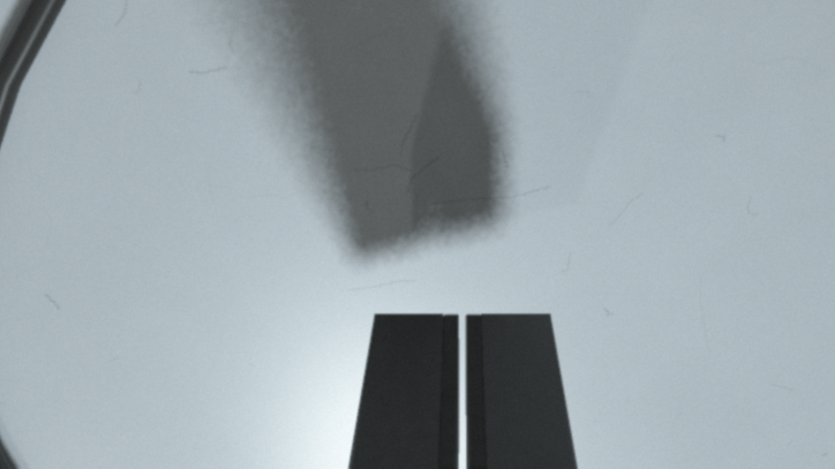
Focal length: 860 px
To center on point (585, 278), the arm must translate right.
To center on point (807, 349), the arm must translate right.
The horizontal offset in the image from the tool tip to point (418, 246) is 8 mm to the left.
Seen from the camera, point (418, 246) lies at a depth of 148 mm.
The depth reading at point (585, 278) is 157 mm.
